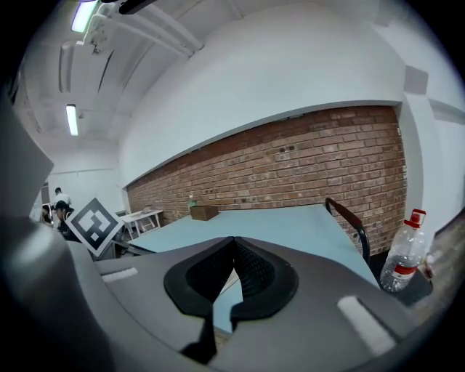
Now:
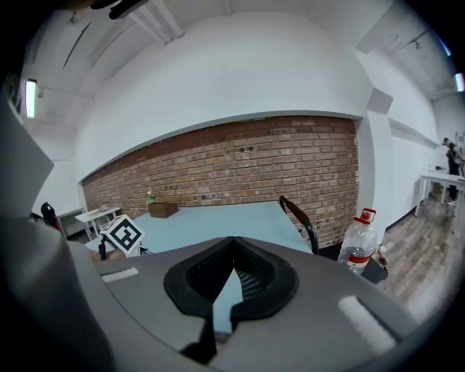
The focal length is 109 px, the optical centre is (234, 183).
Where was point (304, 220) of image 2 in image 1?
[356, 224]
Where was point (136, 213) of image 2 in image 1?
[178, 216]
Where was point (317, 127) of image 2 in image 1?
[358, 118]
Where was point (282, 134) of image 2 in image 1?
[323, 130]
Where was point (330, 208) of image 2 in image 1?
[378, 210]
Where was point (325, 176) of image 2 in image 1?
[372, 174]
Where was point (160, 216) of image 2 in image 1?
[201, 218]
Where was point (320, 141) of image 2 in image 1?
[364, 134]
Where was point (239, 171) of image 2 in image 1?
[280, 172]
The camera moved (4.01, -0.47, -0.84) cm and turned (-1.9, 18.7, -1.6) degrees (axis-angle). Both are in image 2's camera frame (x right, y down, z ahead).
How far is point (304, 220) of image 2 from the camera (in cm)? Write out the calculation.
In image 1: (356, 224)
Lens distortion: too large to triangulate
Depth by eye: about 36.3 cm
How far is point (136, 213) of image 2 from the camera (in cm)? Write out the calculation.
In image 1: (178, 216)
Lens distortion: too large to triangulate
Depth by eye: about 109.0 cm
